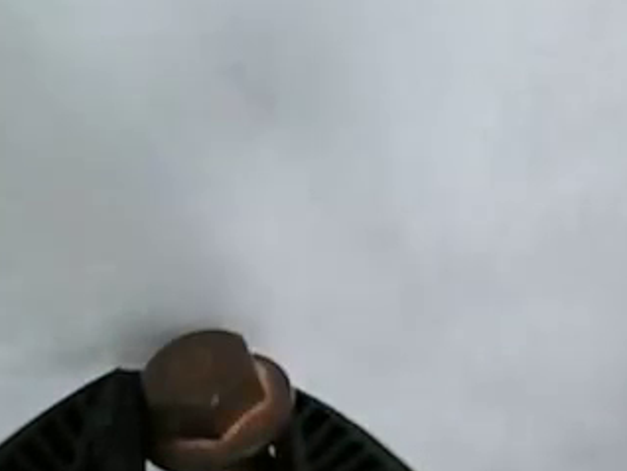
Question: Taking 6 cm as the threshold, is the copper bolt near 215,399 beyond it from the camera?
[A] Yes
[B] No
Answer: [A] Yes

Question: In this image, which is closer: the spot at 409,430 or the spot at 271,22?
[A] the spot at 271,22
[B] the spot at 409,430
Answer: [A] the spot at 271,22

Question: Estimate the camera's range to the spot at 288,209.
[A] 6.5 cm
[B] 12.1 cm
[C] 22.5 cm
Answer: [B] 12.1 cm

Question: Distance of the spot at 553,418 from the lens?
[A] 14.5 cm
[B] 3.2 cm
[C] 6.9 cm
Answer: [A] 14.5 cm

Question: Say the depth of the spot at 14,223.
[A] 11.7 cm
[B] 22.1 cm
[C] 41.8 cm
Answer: [A] 11.7 cm

